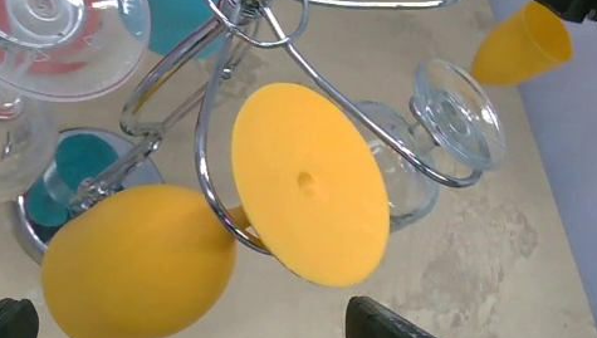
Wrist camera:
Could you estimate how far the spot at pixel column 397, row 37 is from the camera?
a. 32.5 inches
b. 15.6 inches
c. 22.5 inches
a
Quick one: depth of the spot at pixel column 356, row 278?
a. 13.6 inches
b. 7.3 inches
b
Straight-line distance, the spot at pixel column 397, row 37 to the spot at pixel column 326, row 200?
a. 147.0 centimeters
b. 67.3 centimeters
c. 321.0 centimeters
b
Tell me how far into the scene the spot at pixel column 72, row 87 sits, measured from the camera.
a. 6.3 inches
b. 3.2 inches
a
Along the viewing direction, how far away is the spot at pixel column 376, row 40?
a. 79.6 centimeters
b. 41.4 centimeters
a
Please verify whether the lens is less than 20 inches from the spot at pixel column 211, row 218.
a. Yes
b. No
a
